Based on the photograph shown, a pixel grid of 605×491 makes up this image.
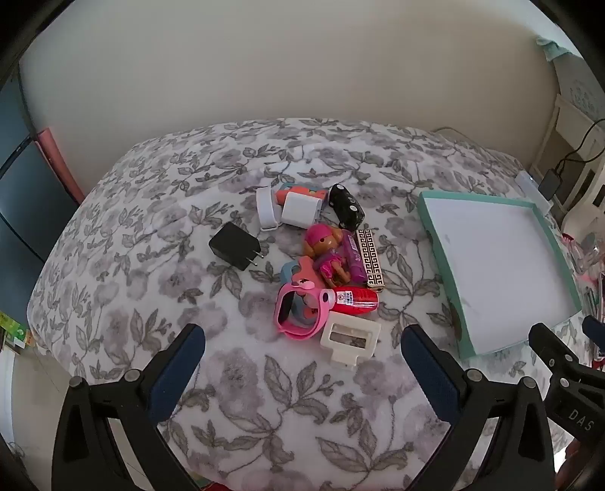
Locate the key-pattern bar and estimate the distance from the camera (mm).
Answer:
(371, 261), 256 mm

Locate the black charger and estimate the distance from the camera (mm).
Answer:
(235,246), 269 mm

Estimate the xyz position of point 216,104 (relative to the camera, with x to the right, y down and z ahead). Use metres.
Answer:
(-0.244, -0.448, 0.527)

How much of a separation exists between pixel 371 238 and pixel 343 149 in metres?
0.227

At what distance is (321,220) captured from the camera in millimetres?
314

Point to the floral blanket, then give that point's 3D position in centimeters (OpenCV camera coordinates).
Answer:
[235,400], at (-6.7, 14.2, 19.5)

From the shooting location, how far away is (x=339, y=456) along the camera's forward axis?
0.157 meters

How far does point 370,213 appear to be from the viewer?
31.5cm

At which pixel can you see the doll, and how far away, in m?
(327, 253), 0.242 m

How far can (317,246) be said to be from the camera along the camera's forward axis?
0.843 feet

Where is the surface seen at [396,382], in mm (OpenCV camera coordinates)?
(95, 122, 194)

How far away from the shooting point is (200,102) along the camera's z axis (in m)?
0.522

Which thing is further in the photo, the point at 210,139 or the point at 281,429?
the point at 210,139

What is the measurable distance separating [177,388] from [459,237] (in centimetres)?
35.3

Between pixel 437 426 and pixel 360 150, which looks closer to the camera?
pixel 437 426

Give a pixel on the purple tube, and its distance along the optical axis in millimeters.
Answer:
[352,257], 250 millimeters

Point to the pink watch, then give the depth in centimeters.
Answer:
(299, 314), 22.7 centimeters

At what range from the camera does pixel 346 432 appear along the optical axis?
0.171 m

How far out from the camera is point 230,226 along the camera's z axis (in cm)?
28.5

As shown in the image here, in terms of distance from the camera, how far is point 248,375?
0.688 ft

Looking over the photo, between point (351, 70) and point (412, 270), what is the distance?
1.609 feet

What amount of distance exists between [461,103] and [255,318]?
0.671 m

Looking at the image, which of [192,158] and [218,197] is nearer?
[218,197]
